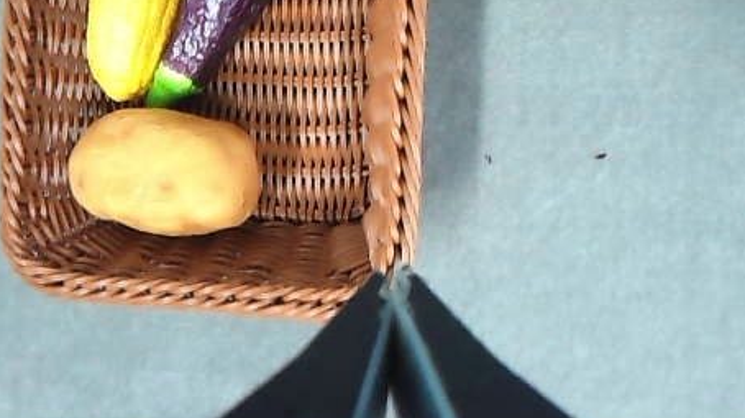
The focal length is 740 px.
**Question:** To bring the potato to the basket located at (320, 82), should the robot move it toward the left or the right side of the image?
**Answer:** right

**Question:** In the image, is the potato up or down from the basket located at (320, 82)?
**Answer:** down

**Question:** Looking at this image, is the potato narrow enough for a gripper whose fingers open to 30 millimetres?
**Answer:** no

